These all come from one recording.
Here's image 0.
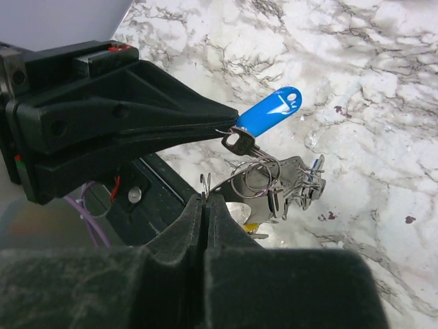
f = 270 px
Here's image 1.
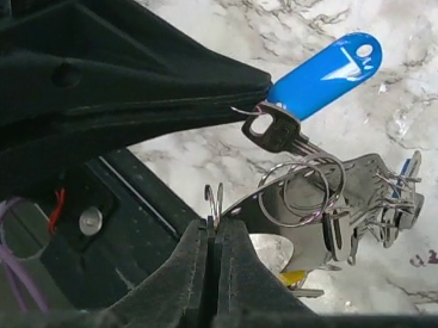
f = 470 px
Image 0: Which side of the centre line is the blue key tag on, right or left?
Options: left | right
right
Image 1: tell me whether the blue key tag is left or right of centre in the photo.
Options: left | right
right
